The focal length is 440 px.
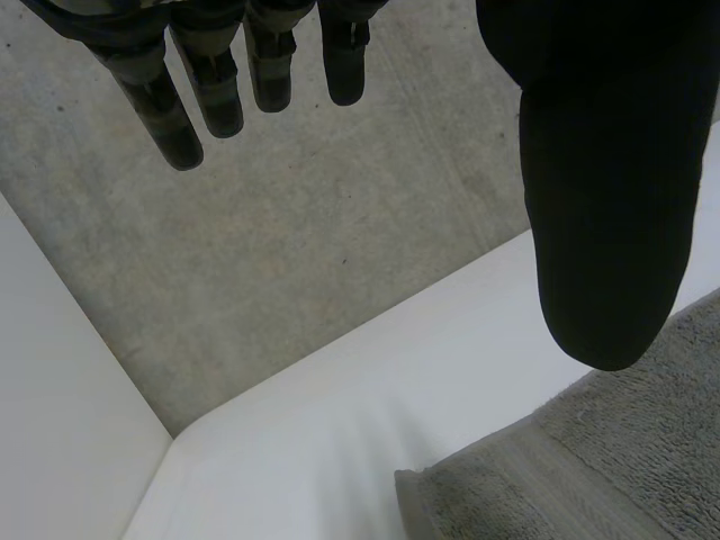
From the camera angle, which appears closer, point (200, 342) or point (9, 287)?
point (9, 287)

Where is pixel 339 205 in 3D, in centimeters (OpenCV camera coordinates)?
(-3.3, -10.2, 65.9)

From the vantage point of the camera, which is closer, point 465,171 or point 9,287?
point 9,287

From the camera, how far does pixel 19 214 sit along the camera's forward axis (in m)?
0.594

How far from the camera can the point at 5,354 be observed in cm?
44.1

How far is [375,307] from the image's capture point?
68.6 cm

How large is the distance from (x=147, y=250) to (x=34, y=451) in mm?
294

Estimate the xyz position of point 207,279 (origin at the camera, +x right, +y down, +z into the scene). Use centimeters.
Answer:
(-22.4, 0.9, 64.4)

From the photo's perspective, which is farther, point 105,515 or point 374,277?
point 374,277

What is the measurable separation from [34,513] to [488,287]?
1.742ft

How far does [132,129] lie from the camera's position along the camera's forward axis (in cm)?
60.2

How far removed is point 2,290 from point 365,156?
477mm

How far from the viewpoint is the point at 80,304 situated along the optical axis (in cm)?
62.1

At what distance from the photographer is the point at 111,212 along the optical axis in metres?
0.613

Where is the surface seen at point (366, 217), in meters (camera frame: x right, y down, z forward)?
(0.008, -0.084, 0.667)

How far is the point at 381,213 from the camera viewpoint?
67.0 cm

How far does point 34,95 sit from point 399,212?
52.0 cm

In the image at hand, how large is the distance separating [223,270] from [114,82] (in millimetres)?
291

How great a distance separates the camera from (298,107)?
63.0 cm

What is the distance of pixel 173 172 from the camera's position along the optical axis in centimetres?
61.8

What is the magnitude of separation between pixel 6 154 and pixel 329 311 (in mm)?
485
